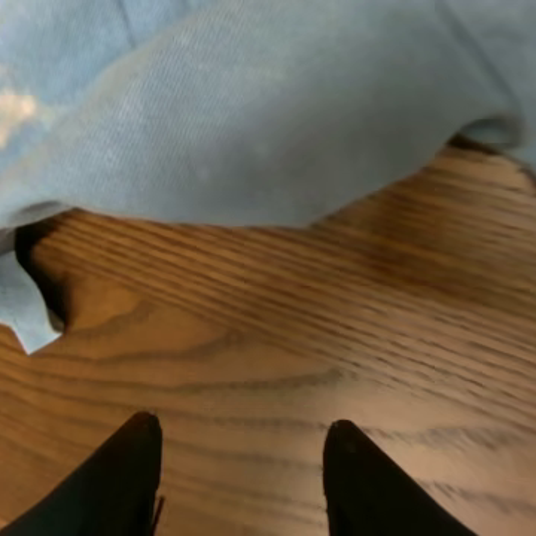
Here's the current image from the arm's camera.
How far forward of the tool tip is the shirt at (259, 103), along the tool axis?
Close to 0.035 m.

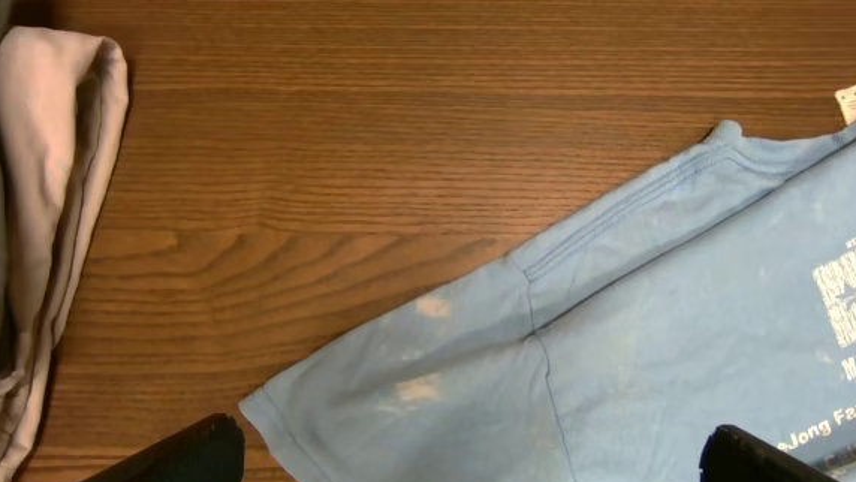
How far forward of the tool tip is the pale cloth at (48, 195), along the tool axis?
Close to 0.169 m.

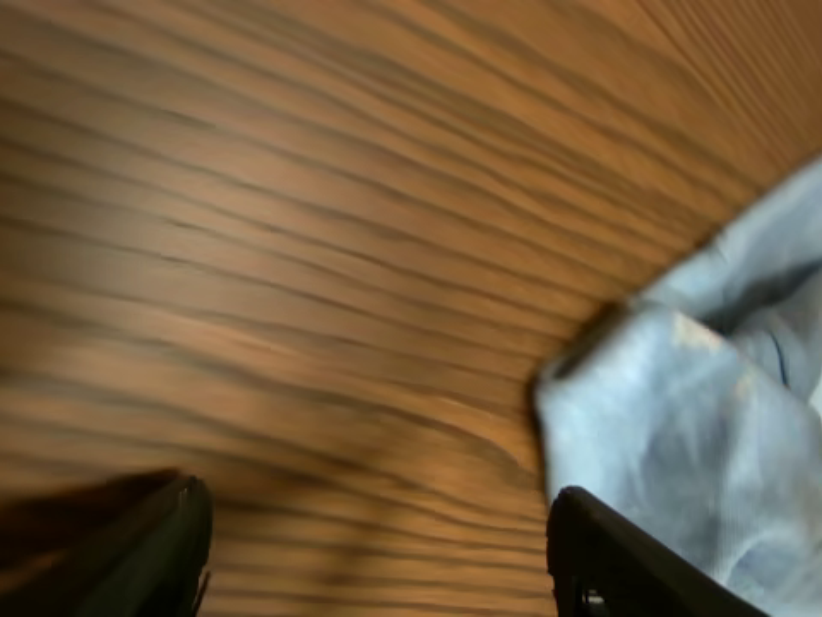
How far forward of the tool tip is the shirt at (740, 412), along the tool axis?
Close to 0.048 m.

